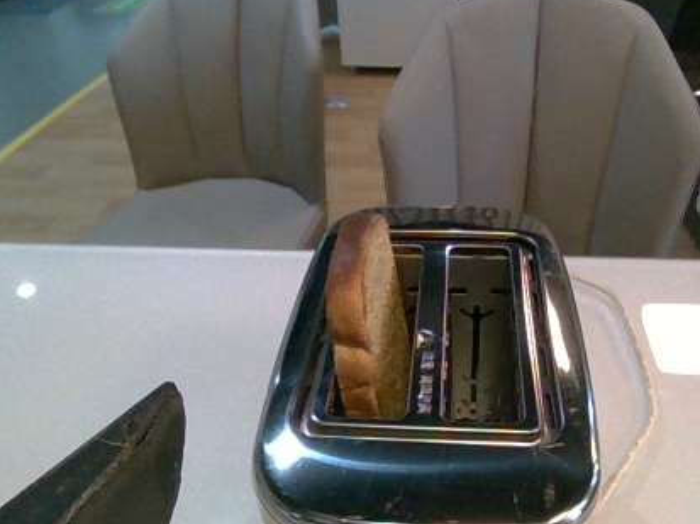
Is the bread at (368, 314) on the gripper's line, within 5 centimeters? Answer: Nope
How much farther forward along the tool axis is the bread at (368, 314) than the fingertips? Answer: Roughly 19.9 centimeters
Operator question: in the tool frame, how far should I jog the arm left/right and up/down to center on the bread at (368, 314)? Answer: Left: 2.7 centimeters, down: 12.0 centimeters
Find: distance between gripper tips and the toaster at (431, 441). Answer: Roughly 19.5 centimeters
